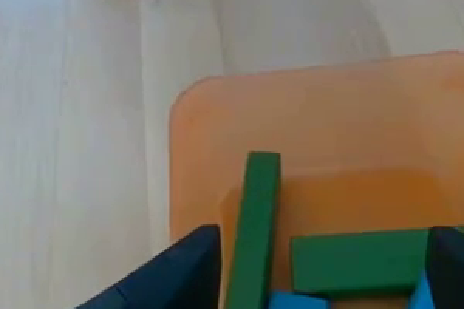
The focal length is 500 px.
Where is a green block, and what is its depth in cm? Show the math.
Pixel: (248, 289)
Opposite edges: (235, 239), (273, 245)
Size in the image = √((273 - 235)² + (245 - 239)²) = 38 px
Real size ≈ 1.6 cm
Depth = focal length · real size / size in the image = 500 · 1.6 / 38 = 21.1 cm
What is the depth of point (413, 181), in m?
0.239
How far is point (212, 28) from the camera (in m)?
0.302
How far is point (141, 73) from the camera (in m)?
0.286
